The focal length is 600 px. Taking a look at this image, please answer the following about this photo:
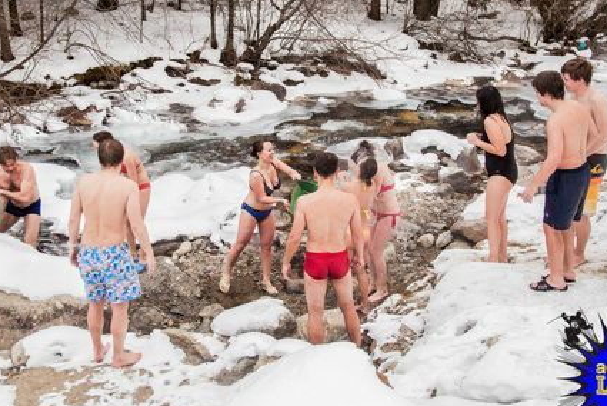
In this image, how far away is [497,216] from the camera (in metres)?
5.07

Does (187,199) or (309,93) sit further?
(309,93)

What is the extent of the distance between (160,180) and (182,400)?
5.49 meters

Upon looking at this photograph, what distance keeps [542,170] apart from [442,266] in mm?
2015

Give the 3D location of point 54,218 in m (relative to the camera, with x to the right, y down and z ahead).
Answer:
(-3.30, 0.20, 7.86)

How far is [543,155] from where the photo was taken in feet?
34.5

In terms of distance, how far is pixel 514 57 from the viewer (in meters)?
18.8

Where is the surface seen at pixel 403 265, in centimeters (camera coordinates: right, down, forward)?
(113, 70, 693)

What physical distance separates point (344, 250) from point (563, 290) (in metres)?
1.55

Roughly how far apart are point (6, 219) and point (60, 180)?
2.92 m

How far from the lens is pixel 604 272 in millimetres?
4691

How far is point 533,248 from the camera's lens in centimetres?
610

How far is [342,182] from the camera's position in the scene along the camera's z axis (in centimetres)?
571

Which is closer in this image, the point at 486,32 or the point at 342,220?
the point at 342,220

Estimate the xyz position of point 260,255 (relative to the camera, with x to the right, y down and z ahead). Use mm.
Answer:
(-509, 612, 7116)

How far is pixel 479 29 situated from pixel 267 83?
28.9 ft

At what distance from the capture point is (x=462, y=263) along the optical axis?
543 cm

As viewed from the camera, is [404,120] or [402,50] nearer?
[404,120]

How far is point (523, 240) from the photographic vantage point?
6401 mm

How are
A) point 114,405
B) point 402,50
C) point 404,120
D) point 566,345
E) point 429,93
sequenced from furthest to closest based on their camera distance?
point 402,50, point 429,93, point 404,120, point 114,405, point 566,345

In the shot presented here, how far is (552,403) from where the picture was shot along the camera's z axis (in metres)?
2.83

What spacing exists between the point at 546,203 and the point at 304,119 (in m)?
9.24

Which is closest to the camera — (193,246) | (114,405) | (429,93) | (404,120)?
(114,405)
